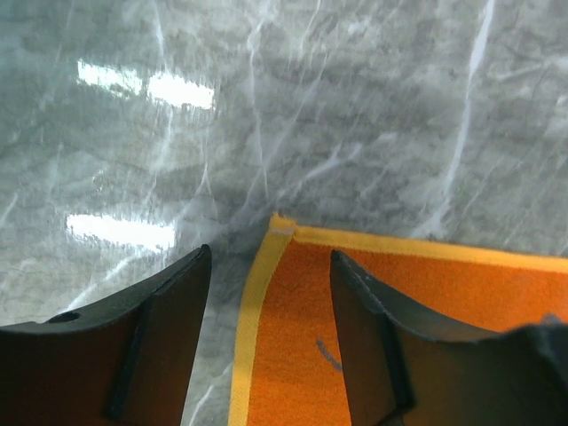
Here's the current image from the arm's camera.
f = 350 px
Check: the spot at 535,233 nearer than 40 centimeters to camera? Yes or no? -> yes
the depth at the spot at 34,281? Tell me briefly. -> Looks like 14.9 centimeters.
What distance is there between the spot at 323,351 and the spot at 34,281? Tell me briefly. -> Looks like 13.6 centimeters.
How far away does the spot at 473,131 sit from the point where this was shot? Tell me briefly. -> The depth is 14.8 centimeters.
How much distance separates the camera from the spot at 323,351? Tell me briefly. -> The spot at 323,351 sits about 17.2 centimeters away.
What's the camera's distance to the spot at 278,63? Tell me briefly. -> Approximately 13.4 centimeters.
how about the spot at 122,154, is it farther than 24 centimeters from the camera
Yes or no? -> no
